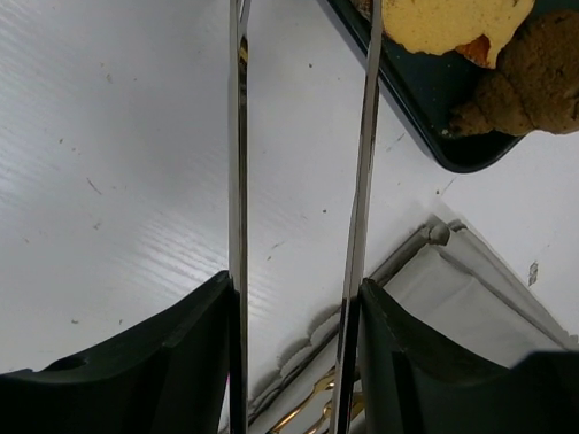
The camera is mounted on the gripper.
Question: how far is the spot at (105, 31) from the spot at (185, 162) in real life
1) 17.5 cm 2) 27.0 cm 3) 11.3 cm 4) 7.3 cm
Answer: 4

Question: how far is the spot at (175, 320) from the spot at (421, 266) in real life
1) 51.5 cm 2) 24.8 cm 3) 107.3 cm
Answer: 2

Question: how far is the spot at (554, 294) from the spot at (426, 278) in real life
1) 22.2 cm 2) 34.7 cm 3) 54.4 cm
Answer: 1

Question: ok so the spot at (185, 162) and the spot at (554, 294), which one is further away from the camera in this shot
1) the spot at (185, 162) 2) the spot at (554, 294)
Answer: 2

